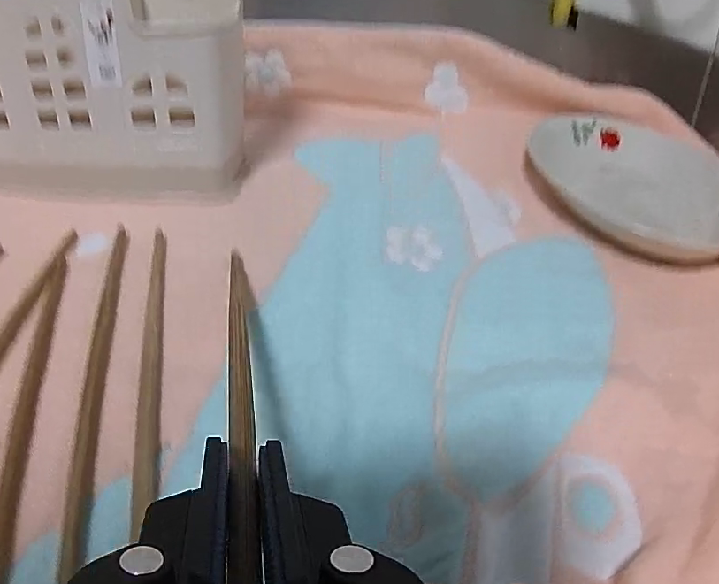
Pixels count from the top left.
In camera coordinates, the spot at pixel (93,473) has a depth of 16.6 cm.
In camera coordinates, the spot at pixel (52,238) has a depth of 26.7 cm.
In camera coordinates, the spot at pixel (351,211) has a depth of 31.8 cm.
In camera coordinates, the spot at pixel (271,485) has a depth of 9.8 cm.
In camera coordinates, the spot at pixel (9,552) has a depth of 13.5 cm.
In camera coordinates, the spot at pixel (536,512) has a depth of 17.7 cm.
